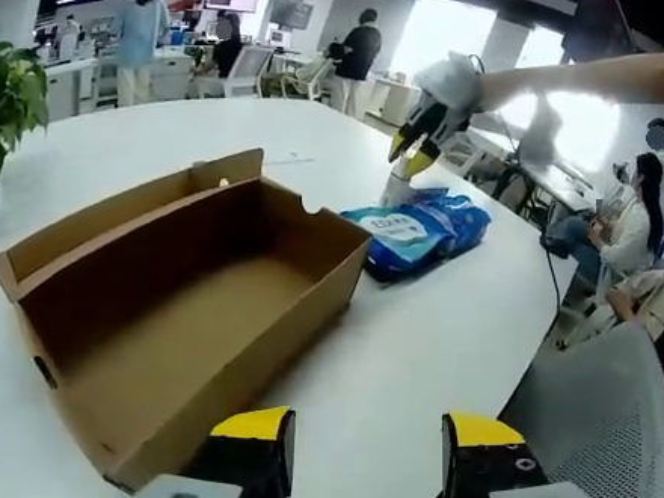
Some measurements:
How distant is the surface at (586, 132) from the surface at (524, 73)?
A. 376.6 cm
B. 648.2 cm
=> A
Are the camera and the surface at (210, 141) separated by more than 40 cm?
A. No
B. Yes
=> B
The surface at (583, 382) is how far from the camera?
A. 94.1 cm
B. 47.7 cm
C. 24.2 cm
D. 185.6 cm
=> C
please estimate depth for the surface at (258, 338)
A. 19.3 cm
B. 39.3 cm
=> A
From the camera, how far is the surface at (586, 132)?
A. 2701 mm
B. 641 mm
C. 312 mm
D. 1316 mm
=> A
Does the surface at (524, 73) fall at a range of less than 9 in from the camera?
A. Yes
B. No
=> B
